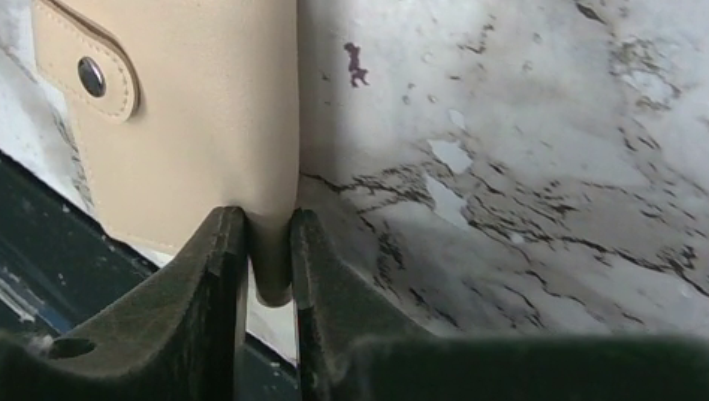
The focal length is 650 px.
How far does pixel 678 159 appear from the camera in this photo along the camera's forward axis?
0.108m

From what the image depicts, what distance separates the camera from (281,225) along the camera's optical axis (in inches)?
5.65

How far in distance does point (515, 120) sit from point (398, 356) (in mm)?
92

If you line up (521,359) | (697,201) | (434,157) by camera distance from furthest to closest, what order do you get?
1. (434,157)
2. (697,201)
3. (521,359)

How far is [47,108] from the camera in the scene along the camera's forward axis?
199 millimetres

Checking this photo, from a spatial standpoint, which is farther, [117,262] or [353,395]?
[117,262]

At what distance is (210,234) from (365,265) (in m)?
0.045

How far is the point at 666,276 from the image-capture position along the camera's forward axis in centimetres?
11.8

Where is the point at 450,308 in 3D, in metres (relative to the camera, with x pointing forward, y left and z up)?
(0.147, -0.021, -0.023)

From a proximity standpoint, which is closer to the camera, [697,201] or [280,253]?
[697,201]

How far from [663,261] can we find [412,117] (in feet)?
0.167

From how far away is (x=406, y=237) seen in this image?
145 millimetres

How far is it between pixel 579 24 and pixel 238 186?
0.243 feet

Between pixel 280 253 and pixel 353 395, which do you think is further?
pixel 280 253

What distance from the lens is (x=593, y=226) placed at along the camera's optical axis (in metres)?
0.121

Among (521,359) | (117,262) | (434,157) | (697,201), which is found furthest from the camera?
(117,262)

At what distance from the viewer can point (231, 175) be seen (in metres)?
0.139

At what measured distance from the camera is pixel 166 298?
9.1 cm

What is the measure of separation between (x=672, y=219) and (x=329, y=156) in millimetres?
68

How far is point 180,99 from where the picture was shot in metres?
0.136

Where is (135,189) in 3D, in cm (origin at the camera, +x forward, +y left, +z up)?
(16.2, 5.6, 0.3)

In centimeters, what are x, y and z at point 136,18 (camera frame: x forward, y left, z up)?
(13.2, 4.7, 3.9)
